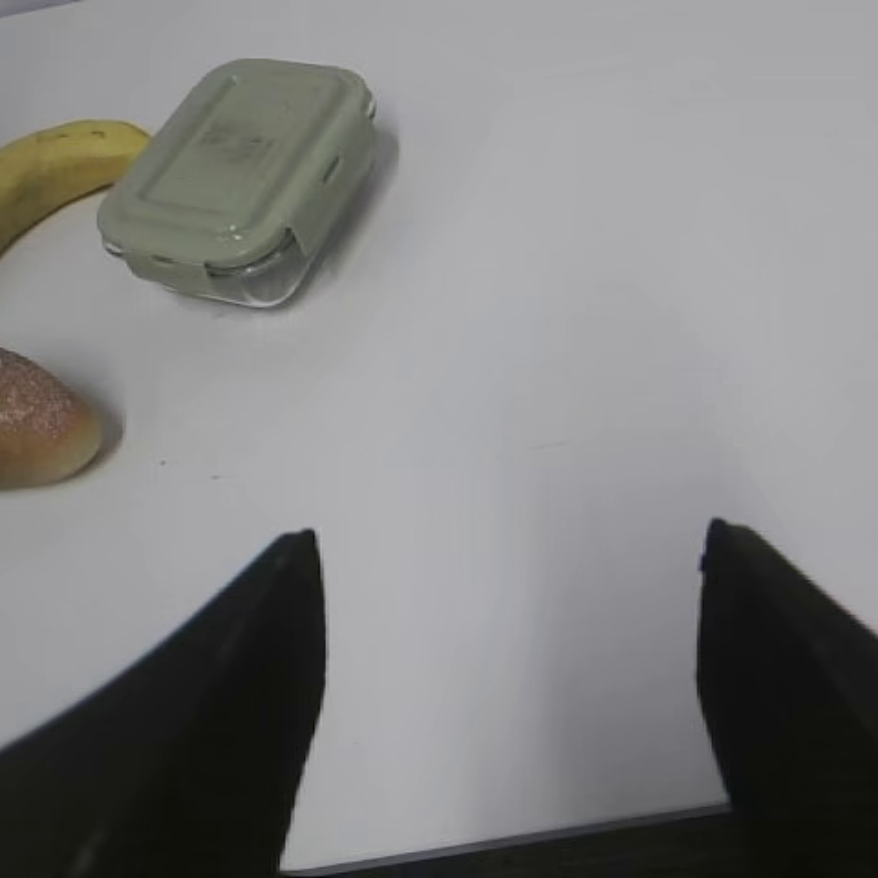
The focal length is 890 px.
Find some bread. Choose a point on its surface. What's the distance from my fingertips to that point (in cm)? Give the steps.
Where the fingertips would meet: pixel (509, 594), depth ≈ 12.1 cm
Bread: pixel (0, 419), depth ≈ 38.0 cm
Ahead = object depth − fingertip depth = 38.0 − 12.1 = 25.9 cm
Right of the fingertips ≈ -21.6 cm
Down from the fingertips ≈ -2.0 cm
Total distance = √(ahead² + right² + down²) = √(25.9² + (-21.6)² + (-2.0)²) = 33.8 cm
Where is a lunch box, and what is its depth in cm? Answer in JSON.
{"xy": [244, 174], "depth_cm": 42.9}
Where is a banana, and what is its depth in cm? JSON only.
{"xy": [11, 194], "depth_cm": 50.2}
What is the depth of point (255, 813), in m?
0.092
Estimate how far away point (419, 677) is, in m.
0.344
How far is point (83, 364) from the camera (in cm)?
45.5
